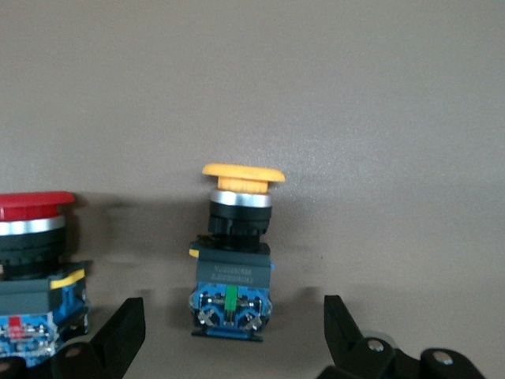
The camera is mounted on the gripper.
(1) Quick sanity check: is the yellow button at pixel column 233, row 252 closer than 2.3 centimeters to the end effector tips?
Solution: no
